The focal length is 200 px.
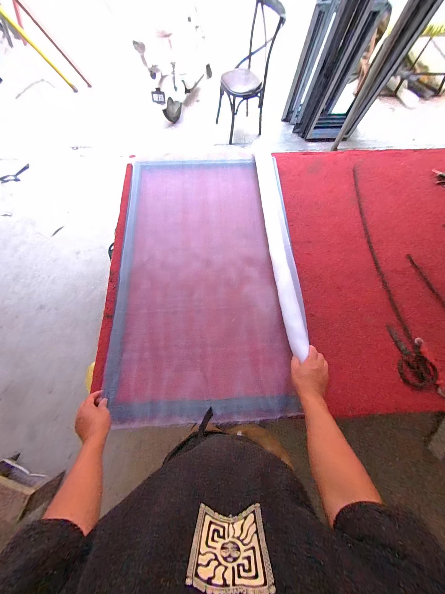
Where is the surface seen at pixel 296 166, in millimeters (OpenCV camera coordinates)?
(378, -666, 1029)

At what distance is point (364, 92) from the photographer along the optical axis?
6.072 feet

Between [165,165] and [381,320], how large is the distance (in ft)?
3.97

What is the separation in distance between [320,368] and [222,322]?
35.8cm

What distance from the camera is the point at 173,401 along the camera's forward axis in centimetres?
67.6

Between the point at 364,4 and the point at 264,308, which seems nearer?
the point at 264,308

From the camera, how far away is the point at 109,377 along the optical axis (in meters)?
0.69

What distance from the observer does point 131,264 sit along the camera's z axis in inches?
32.30

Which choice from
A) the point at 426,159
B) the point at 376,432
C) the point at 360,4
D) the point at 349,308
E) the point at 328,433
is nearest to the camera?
the point at 328,433

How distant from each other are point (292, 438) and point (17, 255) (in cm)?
246.3

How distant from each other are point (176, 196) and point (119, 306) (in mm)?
578

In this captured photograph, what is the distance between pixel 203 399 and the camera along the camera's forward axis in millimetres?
682

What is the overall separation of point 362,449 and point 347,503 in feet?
1.42

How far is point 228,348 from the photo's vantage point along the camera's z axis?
74.5 cm

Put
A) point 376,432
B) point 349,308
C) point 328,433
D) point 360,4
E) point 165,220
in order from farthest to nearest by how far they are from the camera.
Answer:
point 360,4 → point 165,220 → point 349,308 → point 376,432 → point 328,433

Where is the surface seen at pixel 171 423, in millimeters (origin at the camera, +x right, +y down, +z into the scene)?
(-162, 402, 645)

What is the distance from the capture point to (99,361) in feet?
2.35

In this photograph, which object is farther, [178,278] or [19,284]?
[19,284]

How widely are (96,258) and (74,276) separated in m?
0.23

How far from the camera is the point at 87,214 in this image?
1.89 m

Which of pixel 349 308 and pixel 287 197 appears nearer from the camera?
pixel 349 308

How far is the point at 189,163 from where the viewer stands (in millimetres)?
1029

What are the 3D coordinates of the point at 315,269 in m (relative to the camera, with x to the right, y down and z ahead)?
(0.391, -0.115, 0.853)
